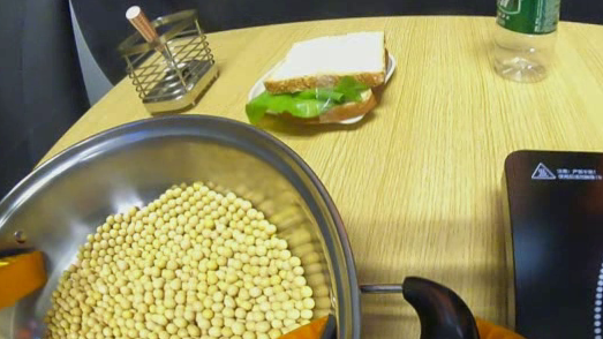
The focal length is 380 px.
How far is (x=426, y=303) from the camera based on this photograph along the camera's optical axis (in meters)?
0.117

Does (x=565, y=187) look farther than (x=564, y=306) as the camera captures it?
Yes

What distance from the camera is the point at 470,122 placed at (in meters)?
0.279

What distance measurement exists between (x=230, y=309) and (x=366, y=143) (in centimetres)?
18.1

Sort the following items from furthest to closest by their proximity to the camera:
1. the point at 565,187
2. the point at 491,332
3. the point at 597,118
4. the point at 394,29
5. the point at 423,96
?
the point at 394,29, the point at 423,96, the point at 597,118, the point at 565,187, the point at 491,332

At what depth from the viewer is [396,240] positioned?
220mm

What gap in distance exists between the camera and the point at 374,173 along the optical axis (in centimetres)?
26.8

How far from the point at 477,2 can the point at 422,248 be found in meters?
0.473

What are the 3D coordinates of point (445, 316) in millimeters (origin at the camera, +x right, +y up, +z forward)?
(45, -56, 107)

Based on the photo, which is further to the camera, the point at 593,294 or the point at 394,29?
the point at 394,29

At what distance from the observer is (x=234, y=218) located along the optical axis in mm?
225

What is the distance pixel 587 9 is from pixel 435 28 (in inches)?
10.67

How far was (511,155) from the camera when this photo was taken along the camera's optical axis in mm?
183

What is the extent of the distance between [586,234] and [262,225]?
174mm

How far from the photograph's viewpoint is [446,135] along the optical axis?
0.277 meters

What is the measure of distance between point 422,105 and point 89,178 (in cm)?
28.3

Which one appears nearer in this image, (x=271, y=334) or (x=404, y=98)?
(x=271, y=334)

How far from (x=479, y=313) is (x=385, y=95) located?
0.794ft

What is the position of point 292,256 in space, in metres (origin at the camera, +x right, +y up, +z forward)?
(-0.006, -0.053, 0.196)

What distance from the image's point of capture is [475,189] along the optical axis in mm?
229

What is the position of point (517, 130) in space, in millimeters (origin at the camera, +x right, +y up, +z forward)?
(171, 35, 258)

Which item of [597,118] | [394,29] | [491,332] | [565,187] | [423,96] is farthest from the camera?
[394,29]

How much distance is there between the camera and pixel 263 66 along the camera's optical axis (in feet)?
1.462
